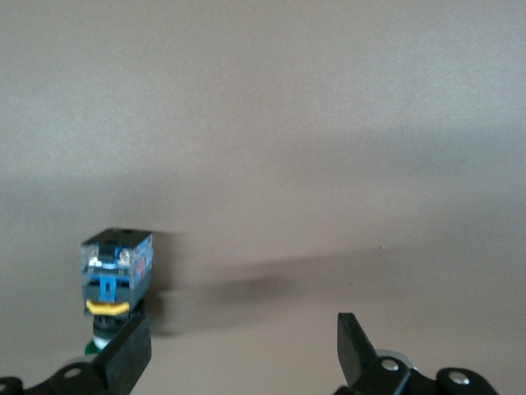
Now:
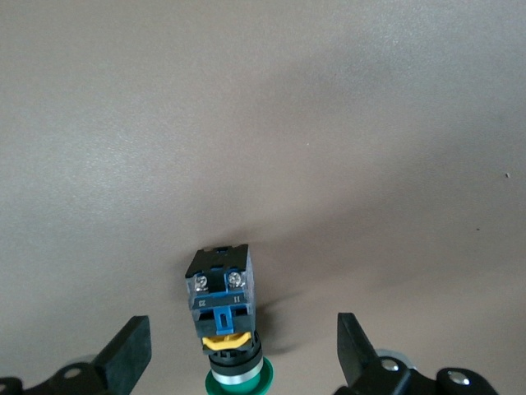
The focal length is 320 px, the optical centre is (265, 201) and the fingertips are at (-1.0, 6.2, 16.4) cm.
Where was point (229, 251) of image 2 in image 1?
[132, 233]
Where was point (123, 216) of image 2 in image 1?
[59, 185]
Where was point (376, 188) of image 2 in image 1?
[277, 224]
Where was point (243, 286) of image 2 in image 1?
[129, 263]
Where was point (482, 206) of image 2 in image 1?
[357, 266]
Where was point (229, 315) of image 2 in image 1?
[113, 286]
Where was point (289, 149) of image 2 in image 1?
[214, 172]
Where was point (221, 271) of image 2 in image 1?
[114, 246]
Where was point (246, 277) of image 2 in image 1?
[135, 257]
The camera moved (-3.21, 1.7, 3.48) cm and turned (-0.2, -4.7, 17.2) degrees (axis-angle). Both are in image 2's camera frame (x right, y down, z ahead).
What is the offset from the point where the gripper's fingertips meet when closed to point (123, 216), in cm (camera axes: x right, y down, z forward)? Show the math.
Same point in image 1: (59, 185)
Lens distortion: small
With the camera's turn undone = (59, 185) rotated by (0.2, 4.7, -17.2) degrees = (98, 240)
Disparity in x = 98 - 123 = -25 px
Pixels from centre = 98 - 265 = -167 px
Depth = (focal length · move right - pixels from centre · move ahead) / disparity = (320 · (-3.21) - (-167) · 3.48) / (-25) = (-1027.2 - (-581.16)) / (-25) = -446.04 / (-25) = 17.8 cm
Right of the camera = (x - centre x) · depth / focal length = (123 - 265) · 17.8 / 320 = -7.9 cm
Down from the camera = (y - centre y) · depth / focal length = (216 - 201) · 17.8 / 320 = 0.8 cm
From the fingertips = (right, down, depth) - fingertips = (-7.9, 0.8, 17.8) - (-1.0, 6.2, 16.4) = (-6.9, -5.4, 1.4) cm
Would the fingertips close on that exact spot? no
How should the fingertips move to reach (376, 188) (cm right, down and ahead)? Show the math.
Same point in image 1: (277, 224)
Lens distortion: small
With the camera's turn undone = (277, 224) rotated by (0.2, 4.7, -17.2) degrees = (309, 215)
Disparity in x = 309 - 376 = -67 px
Pixels from centre = 309 - 265 = 44 px
Depth = (focal length · move right - pixels from centre · move ahead) / disparity = (320 · (-3.21) - 44 · 3.48) / (-67) = (-1027.2 - 153.12) / (-67) = -1180.32 / (-67) = 17.6 cm
Right of the camera = (x - centre x) · depth / focal length = (376 - 265) · 17.6 / 320 = 6.1 cm
Down from the camera = (y - centre y) · depth / focal length = (188 - 201) · 17.6 / 320 = -0.7 cm
From the fingertips = (right, down, depth) - fingertips = (6.1, -0.7, 17.6) - (-1.0, 6.2, 16.4) = (7.1, -6.9, 1.2) cm
Would the fingertips close on that exact spot? no
